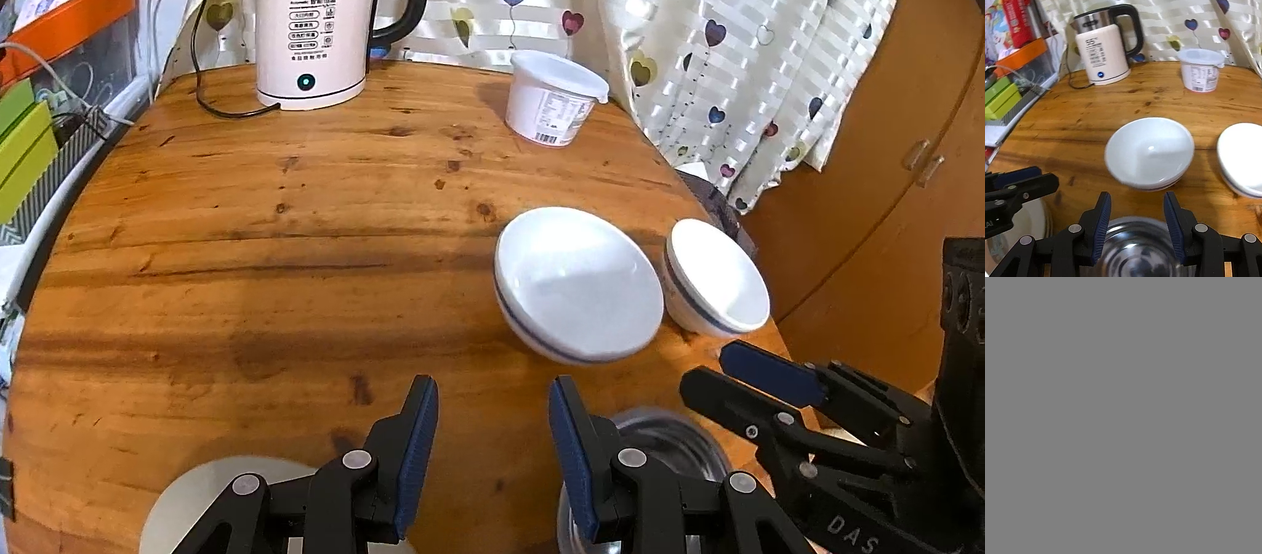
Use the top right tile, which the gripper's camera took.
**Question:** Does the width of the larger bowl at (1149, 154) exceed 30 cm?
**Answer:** no

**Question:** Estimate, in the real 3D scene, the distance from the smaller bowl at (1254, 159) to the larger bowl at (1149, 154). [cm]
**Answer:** 15.7 cm

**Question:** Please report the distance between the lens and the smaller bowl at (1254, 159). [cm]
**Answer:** 19.8 cm

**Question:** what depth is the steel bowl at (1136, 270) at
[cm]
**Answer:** 16.7 cm

